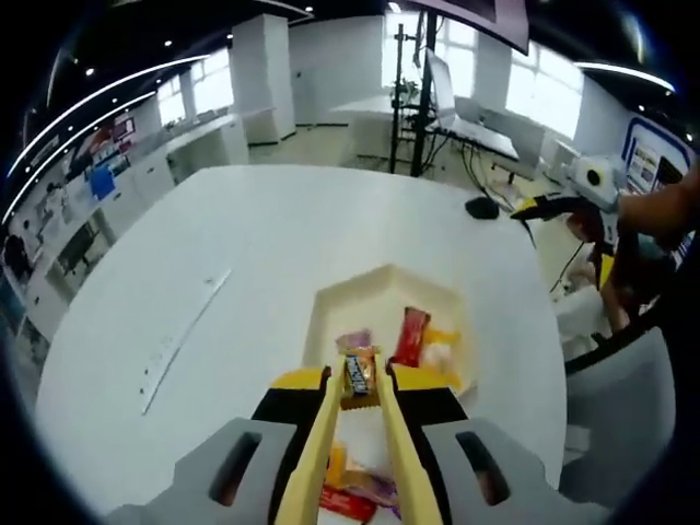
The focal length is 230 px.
Prompt: Report the depth difference of the spot at pixel (454, 119) with respect to the white round bench located at (220, 263). Round it.
Response: 0.31 m

Prompt: At what distance from the camera does the cream hexagonal tray located at (327, 312) appear? Round it.
Response: 0.30 m

Prompt: quick check: the dark-wrapped candy bar located at (359, 375) or the spot at pixel (373, 125) closer to cam?
Response: the dark-wrapped candy bar located at (359, 375)

Prompt: Please determine whether the spot at pixel (202, 348) is closer to the camera than the spot at pixel (405, 148). (Y/N)
Response: Y

